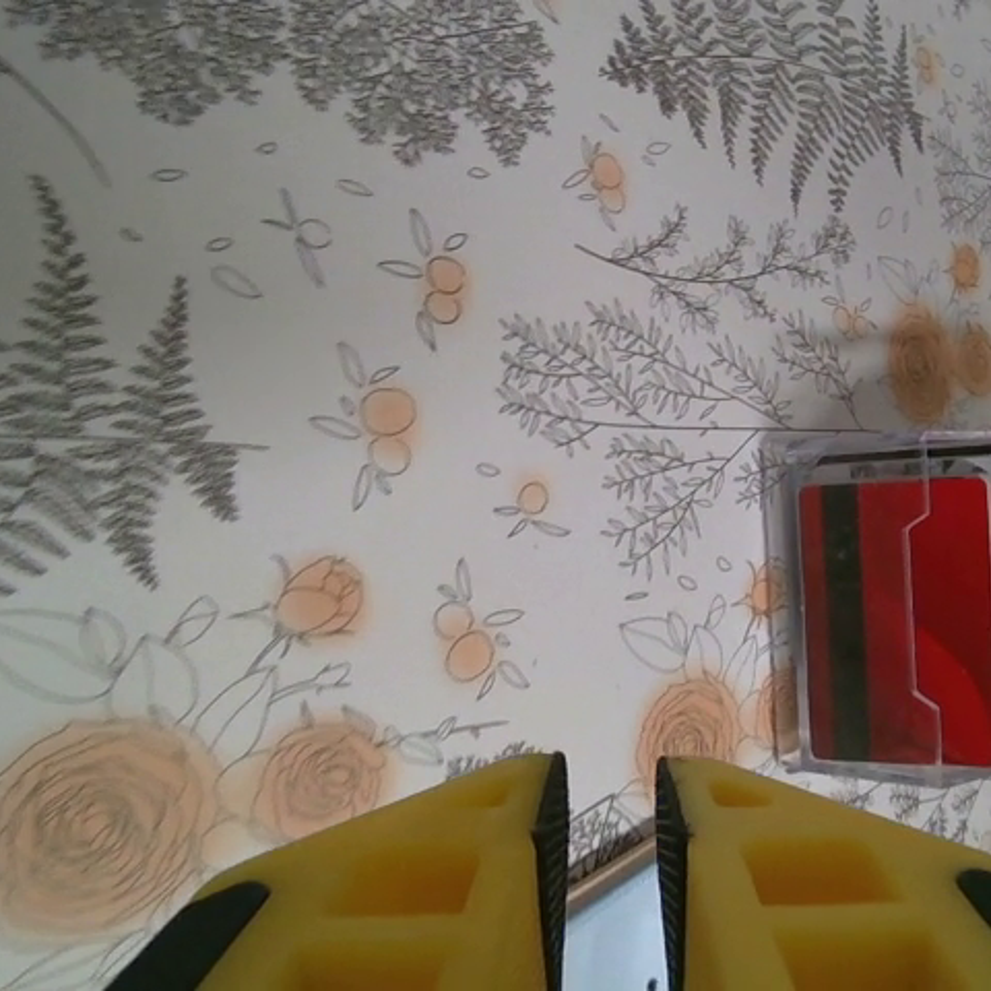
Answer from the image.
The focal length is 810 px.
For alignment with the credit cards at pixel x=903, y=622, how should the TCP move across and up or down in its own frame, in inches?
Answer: Right 3.4 inches, down 2.5 inches.
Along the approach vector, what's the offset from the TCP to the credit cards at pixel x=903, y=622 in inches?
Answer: 5.0 inches.
